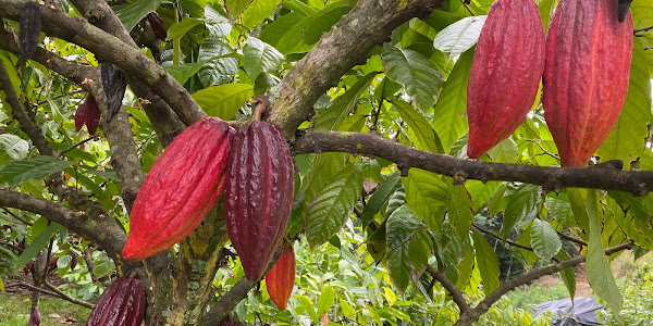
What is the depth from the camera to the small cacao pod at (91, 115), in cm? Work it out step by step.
Edge pixels: (91, 95), (92, 135)
Actual size parallel to the image plane ≈ 12.3 cm
Size in the image = √((92 - 91)² + (135 - 95)²) = 40 px
Focal length ≈ 500 px
Distance from the camera = focal length · actual size / size in the image = 500 · 12.3 / 40 = 153.8 cm
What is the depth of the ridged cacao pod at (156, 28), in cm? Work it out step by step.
Edge pixels: (150, 12), (165, 40)
Actual size parallel to the image plane ≈ 8.9 cm
Size in the image = √((165 - 150)² + (40 - 12)²) = 32 px
Distance from the camera = focal length · actual size / size in the image = 500 · 8.9 / 32 = 139.1 cm
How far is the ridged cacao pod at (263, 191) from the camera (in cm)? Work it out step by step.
Edge pixels: (266, 121), (250, 281)
Actual size parallel to the image plane ≈ 19.6 cm
Size in the image = √((266 - 250)² + (281 - 121)²) = 161 px
Distance from the camera = focal length · actual size / size in the image = 500 · 19.6 / 161 = 60.9 cm
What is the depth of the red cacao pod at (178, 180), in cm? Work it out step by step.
Edge pixels: (218, 118), (135, 261)
Actual size parallel to the image plane ≈ 20.7 cm
Size in the image = √((218 - 135)² + (261 - 118)²) = 165 px
Distance from the camera = focal length · actual size / size in the image = 500 · 20.7 / 165 = 62.7 cm
